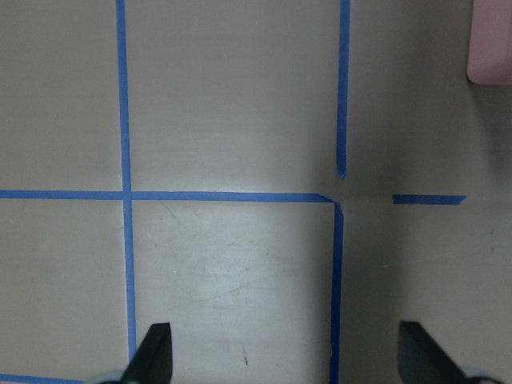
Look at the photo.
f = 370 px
For a straight-on approach to the box at column 492, row 48, shift the end effector 19 cm right and 16 cm up.
Along the tool axis, the box at column 492, row 48 sits beyond the tool tip by 18 cm.
